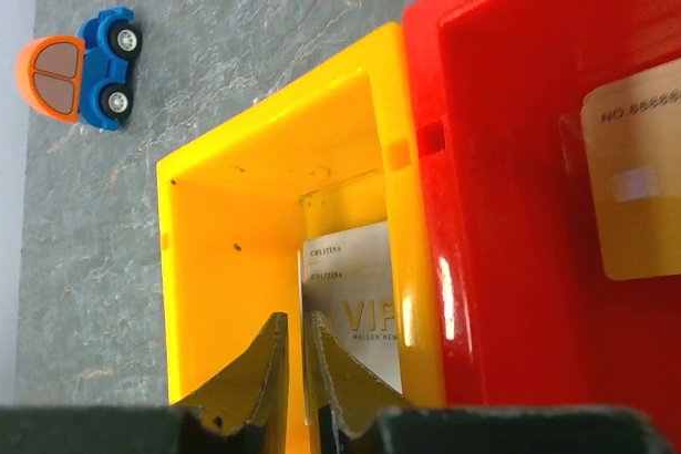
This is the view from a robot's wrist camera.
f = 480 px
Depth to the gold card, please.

12.6 cm

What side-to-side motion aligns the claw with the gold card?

10.1 cm right

